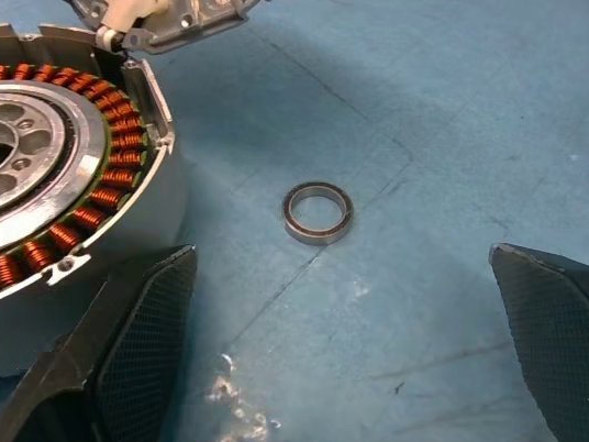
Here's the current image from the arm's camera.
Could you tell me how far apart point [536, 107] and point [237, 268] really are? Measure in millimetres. 129mm
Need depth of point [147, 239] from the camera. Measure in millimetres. 90mm
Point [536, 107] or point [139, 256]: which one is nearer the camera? point [139, 256]
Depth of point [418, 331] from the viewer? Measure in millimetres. 110mm
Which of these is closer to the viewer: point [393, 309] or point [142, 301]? point [142, 301]
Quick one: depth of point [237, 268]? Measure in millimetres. 121mm
